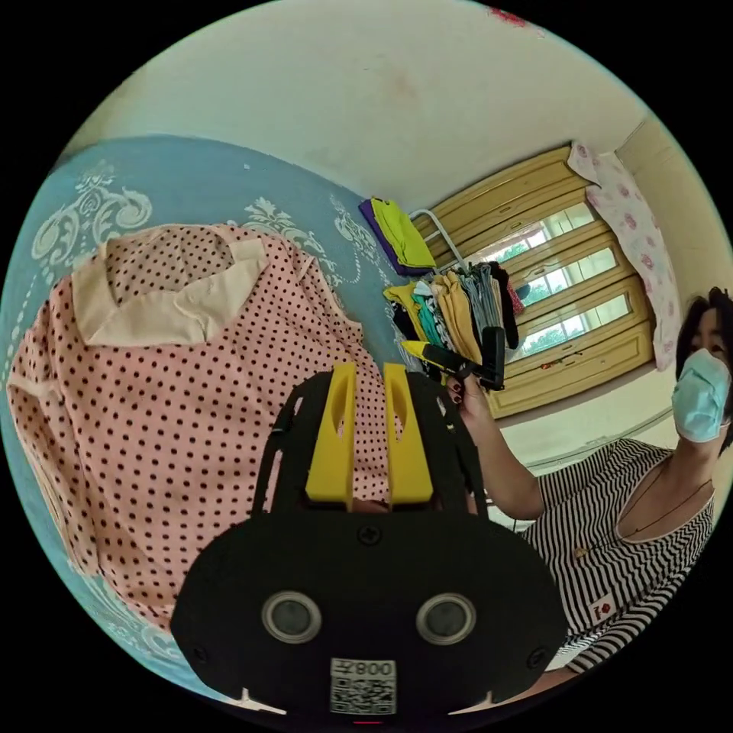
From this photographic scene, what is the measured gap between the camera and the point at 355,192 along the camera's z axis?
0.770m

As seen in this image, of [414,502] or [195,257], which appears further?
[195,257]

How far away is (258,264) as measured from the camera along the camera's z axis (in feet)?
0.871

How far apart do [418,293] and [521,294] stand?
114.5cm

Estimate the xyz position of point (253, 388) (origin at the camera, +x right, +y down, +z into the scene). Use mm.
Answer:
(-134, 18, 228)

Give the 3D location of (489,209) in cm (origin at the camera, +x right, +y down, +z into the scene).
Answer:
(78.7, -106.5, 102.8)

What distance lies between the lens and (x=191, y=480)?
14.2 centimetres

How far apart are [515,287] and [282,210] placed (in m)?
1.455

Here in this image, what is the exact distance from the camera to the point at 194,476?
14.6cm

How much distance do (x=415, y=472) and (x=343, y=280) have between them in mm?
466

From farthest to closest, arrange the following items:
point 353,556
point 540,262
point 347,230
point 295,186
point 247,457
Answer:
point 540,262 > point 347,230 > point 295,186 > point 247,457 > point 353,556

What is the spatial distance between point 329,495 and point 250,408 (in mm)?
197

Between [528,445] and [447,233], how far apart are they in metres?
1.768

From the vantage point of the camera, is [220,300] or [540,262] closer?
[220,300]

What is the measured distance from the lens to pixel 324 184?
22.32 inches

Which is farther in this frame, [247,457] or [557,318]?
[557,318]

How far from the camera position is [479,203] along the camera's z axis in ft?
3.422

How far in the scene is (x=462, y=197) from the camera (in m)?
1.079

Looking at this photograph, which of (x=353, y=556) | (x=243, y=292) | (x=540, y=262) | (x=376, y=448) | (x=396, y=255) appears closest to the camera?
(x=353, y=556)

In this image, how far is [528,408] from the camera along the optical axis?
142.7 centimetres

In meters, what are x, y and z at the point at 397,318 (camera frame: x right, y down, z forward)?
(0.079, -0.148, 0.578)

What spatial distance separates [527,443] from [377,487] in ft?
5.852

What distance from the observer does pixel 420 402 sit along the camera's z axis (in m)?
0.095
